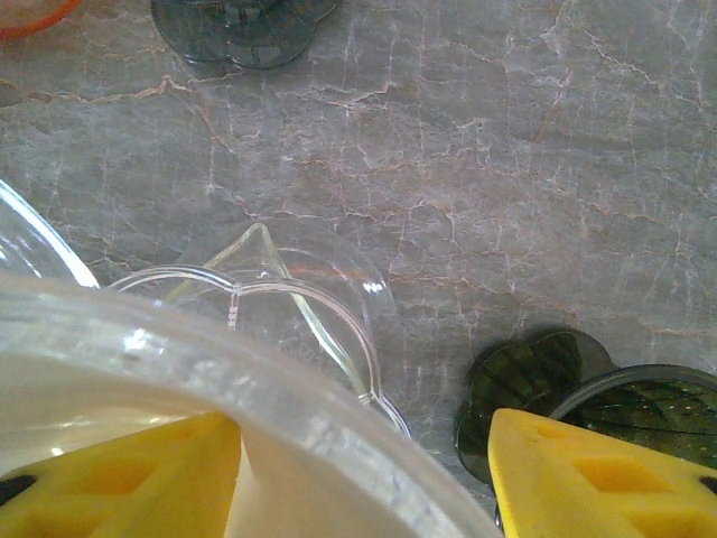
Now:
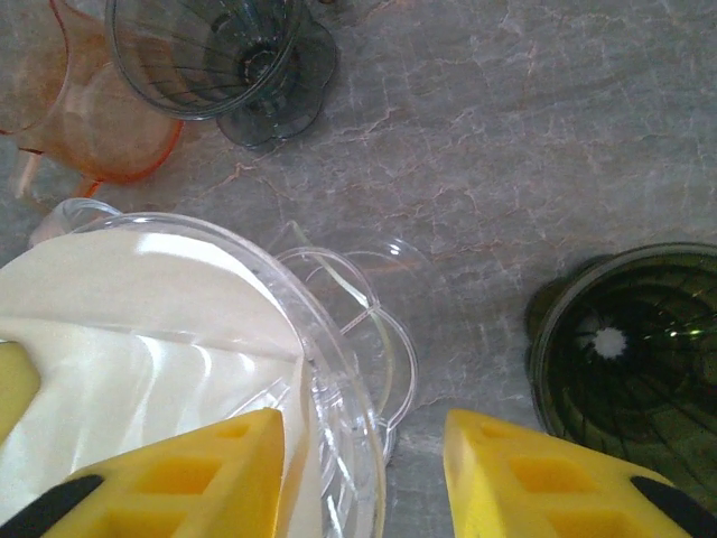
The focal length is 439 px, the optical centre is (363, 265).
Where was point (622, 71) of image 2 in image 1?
[640, 140]
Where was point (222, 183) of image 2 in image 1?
[134, 94]
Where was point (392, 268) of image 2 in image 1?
[336, 276]
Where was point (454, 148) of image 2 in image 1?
[450, 159]
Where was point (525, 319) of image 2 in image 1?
[469, 373]
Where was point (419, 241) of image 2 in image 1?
[378, 254]
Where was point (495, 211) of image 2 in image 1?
[472, 246]
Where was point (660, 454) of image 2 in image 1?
out of view
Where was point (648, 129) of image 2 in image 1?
[643, 210]
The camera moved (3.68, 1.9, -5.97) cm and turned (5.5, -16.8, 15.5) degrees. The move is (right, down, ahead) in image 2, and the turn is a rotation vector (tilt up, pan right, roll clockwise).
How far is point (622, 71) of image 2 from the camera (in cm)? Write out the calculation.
Match in image 1: (640, 140)
Lens distortion: small
Corrected for the turn = (640, 140) rotated by (-5.5, 16.8, -15.5) degrees = (796, 54)
Shift in x = 796 - 622 = 174 px
Pixels from centre = 796 - 363 = 433 px
Depth = (focal length · move right - pixels from centre · move ahead) / shift = (439 · 3.68 - 433 · (-5.97)) / 174 = (1615.52 - (-2585.01)) / 174 = 4200.53 / 174 = 24.1 cm
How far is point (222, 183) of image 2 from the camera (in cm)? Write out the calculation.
Match in image 1: (134, 94)
Lens distortion: small
Corrected for the turn = (134, 94) rotated by (-5.5, 16.8, -15.5) degrees = (256, 198)
Shift in x = 256 - 222 = 34 px
Pixels from centre = 256 - 363 = -107 px
Depth = (focal length · move right - pixels from centre · move ahead) / shift = (439 · 3.68 - (-107) · (-5.97)) / 34 = (1615.52 - 638.79) / 34 = 976.73 / 34 = 28.7 cm
